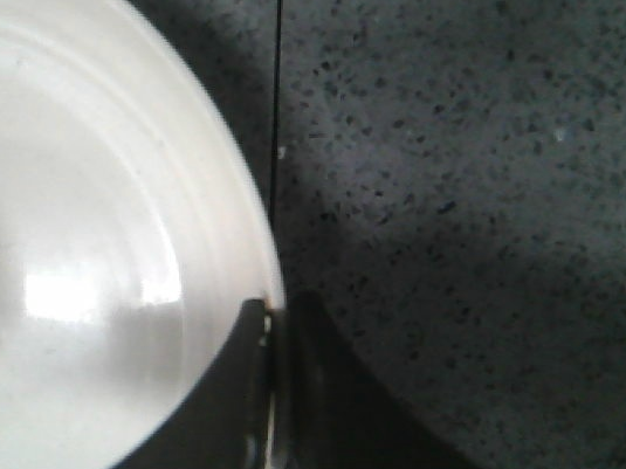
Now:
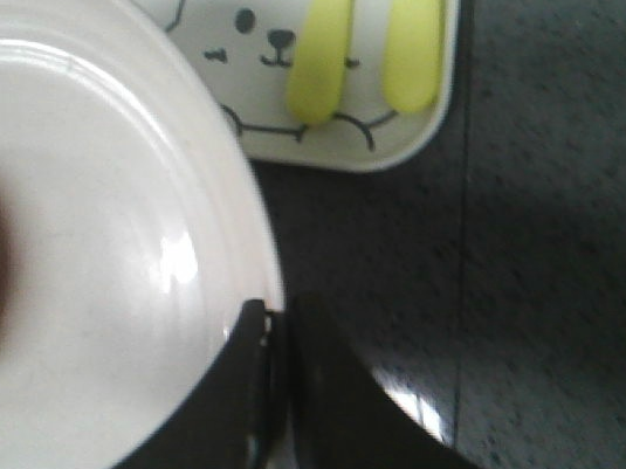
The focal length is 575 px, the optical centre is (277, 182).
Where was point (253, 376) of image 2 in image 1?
on the gripper
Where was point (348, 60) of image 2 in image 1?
out of view
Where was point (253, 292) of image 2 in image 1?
moved
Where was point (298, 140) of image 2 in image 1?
out of view
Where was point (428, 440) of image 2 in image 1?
on the gripper
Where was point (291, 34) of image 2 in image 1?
out of view
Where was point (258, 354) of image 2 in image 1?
on the gripper
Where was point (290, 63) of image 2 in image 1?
out of view
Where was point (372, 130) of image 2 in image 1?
out of view
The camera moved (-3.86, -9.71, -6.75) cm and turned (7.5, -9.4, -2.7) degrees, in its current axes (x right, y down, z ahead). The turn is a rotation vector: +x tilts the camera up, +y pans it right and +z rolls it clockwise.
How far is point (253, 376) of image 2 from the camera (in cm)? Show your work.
Same point in image 1: it moves with the camera, so can't triangulate
Depth ≈ 8.3 cm
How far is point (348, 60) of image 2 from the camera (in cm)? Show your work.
Same point in image 1: out of view, so can't triangulate
Depth ≈ 23.7 cm
